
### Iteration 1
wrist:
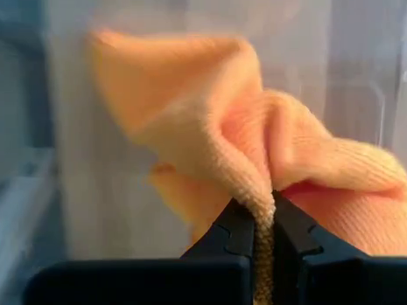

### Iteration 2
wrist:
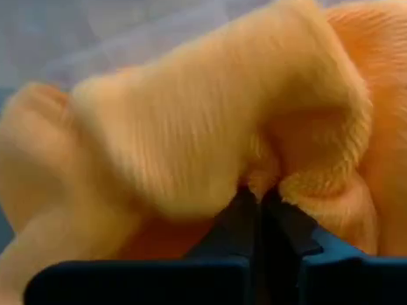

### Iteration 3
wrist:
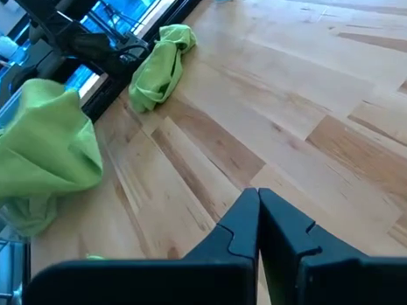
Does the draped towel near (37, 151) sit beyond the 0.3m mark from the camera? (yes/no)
yes
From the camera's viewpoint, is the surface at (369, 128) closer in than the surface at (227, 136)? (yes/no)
yes
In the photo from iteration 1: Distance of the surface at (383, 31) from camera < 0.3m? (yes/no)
yes
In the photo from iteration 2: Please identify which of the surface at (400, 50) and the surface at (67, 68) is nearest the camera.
the surface at (400, 50)
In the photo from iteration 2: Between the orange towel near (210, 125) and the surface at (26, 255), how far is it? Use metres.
~0.075m
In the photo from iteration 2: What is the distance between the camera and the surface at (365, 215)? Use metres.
~0.090m
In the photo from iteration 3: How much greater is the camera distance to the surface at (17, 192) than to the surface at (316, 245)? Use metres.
~0.394m
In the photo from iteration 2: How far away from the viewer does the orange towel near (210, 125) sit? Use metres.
~0.088m
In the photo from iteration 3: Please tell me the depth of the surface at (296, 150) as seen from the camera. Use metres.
~0.296m
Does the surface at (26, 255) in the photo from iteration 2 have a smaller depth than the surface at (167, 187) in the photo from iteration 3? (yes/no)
yes
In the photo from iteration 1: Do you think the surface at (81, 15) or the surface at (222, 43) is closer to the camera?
the surface at (222, 43)
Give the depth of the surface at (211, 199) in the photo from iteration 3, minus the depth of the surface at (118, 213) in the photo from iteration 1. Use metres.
0.127m
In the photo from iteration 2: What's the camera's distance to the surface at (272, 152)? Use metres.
~0.099m
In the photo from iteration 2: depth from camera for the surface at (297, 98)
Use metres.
~0.089m
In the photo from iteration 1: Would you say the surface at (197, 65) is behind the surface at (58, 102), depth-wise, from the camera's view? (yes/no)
no
